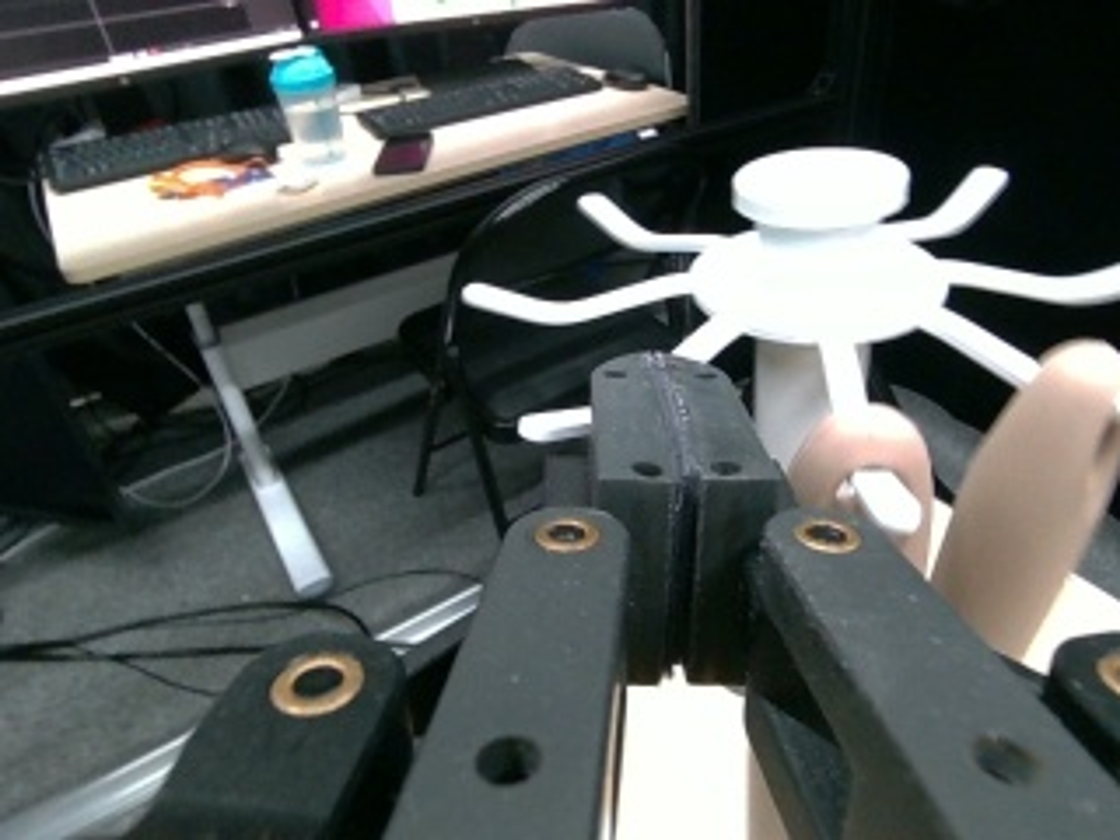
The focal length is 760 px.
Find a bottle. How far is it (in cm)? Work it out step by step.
Location: (306, 89)
Edge pixels: (298, 47), (314, 161)
Apparent size = √((314 − 298)² + (161 − 47)²) = 115 px
True size ≈ 16.6 cm
Depth = focal length × true size / apparent size = 760 × 16.6 / 115 = 109.7 cm
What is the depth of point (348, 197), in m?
1.084
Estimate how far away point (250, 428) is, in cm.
163.5
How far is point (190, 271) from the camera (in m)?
0.880
